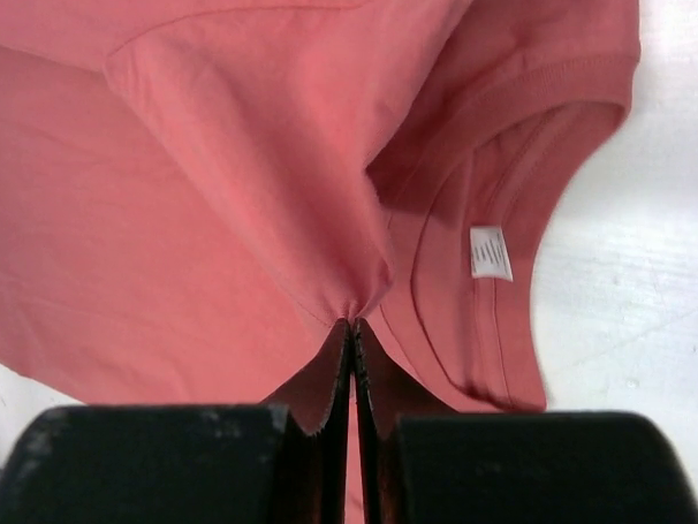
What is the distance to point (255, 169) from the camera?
212mm

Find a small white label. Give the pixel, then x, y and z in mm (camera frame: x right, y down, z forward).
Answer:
[490, 251], at (72, -5, 229)

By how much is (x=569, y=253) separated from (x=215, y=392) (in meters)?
0.273

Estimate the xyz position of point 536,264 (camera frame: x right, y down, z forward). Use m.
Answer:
(0.094, 0.001, 0.226)

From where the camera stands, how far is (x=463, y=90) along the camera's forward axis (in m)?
0.210

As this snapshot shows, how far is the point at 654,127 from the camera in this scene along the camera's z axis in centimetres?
18.8

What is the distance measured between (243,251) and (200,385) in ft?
0.427

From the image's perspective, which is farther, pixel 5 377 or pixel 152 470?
pixel 5 377

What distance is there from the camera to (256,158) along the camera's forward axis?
215mm

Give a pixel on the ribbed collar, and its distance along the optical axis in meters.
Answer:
[536, 97], 0.195 meters

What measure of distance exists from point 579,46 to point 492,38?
1.44 inches

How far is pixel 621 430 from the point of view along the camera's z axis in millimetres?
32

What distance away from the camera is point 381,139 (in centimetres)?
20.4

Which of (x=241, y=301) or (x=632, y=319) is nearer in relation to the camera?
(x=632, y=319)

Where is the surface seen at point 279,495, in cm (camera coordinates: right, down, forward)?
(-0.5, 1.8, 3.4)

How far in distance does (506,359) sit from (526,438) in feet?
0.749

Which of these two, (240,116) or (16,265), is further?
(16,265)

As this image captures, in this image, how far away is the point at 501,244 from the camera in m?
0.225

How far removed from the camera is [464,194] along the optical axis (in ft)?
0.738
